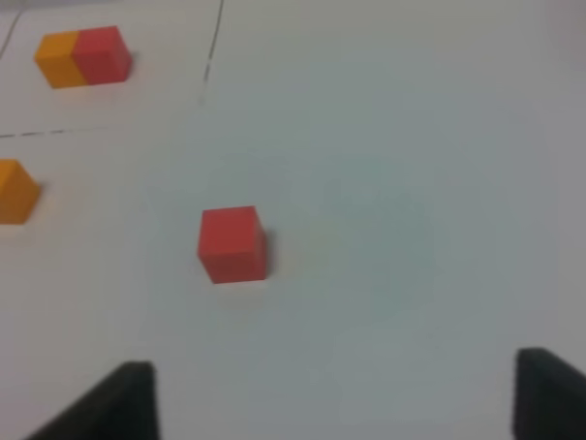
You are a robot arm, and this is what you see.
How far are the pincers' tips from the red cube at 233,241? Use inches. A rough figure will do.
11 in
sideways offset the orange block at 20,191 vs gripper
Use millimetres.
left 234 mm
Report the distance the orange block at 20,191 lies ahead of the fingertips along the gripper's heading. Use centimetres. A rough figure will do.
35 cm
